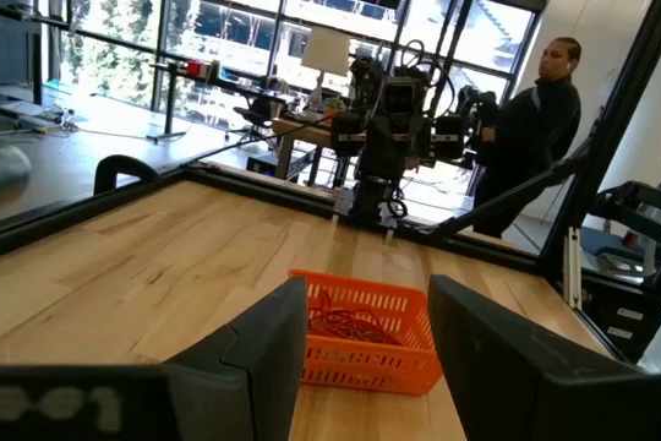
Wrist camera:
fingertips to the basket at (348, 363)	24.2 cm
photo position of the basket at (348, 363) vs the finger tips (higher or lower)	lower
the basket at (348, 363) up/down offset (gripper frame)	down by 16.7 cm
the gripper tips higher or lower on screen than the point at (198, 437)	higher
